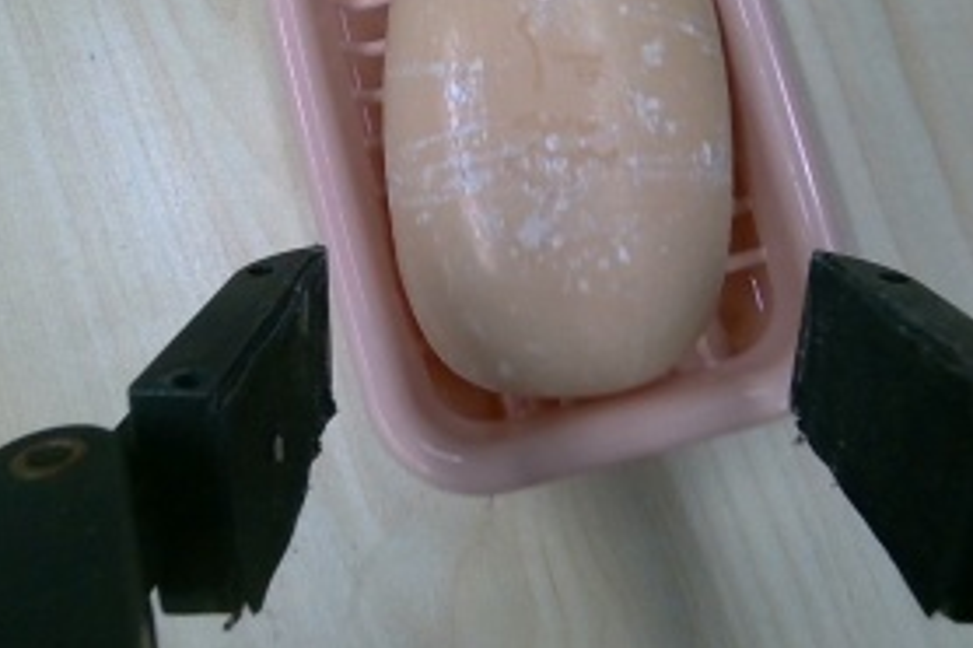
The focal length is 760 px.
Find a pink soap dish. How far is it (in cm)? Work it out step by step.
Location: (488, 443)
Endpoints: (312, 186), (788, 69)
Span in pixels = √((788 − 312)² + (186 − 69)²) = 490 px
Real span ≈ 8.5 cm
Depth = focal length × real span ÷ span in pixels = 760 × 8.5 ÷ 490 = 13.2 cm
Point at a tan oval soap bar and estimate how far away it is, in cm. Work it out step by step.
Location: (554, 96)
Endpoints: (386, 131), (729, 131)
Span in pixels = 729 − 386 = 343 px
Real span ≈ 5.6 cm
Depth = focal length × real span ÷ span in pixels = 760 × 5.6 ÷ 343 = 12.4 cm
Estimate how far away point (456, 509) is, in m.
0.158
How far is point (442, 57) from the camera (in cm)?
12.2
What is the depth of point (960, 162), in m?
0.159
